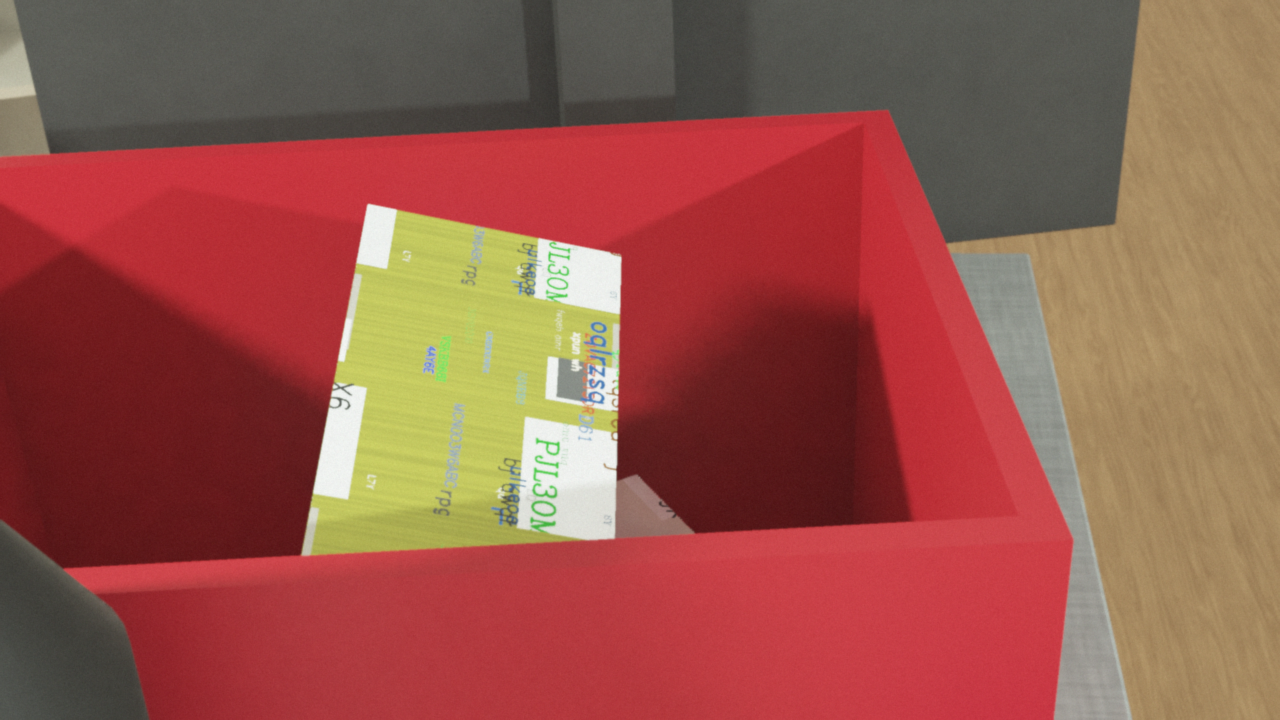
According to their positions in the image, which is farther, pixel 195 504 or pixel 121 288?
pixel 195 504

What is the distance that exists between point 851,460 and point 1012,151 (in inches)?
8.87

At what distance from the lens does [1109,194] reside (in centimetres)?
92.5

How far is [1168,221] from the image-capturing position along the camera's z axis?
2859mm

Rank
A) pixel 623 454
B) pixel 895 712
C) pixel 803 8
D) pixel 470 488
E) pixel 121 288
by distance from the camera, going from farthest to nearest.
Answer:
pixel 803 8 → pixel 623 454 → pixel 121 288 → pixel 470 488 → pixel 895 712

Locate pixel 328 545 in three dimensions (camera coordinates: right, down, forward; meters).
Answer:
(-0.091, 0.054, 0.494)

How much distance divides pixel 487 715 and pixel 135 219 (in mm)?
329

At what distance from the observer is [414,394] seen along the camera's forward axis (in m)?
0.544

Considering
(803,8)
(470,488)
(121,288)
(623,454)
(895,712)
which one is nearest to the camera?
(895,712)

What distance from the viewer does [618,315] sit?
1.952 ft

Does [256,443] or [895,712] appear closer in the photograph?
[895,712]

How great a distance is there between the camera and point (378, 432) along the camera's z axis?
529 millimetres

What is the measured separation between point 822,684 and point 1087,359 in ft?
6.908

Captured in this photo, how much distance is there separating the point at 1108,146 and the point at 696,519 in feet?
1.045

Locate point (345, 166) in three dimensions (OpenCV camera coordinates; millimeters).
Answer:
(-121, -80, 695)

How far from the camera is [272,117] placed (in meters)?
0.828

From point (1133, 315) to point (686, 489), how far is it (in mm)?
1953

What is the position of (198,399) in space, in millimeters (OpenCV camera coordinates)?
(-196, 18, 749)

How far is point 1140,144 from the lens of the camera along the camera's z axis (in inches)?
123.58

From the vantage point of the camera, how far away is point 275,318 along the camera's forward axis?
73.0cm

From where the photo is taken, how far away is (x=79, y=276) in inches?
28.19

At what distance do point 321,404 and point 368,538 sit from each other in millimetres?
262
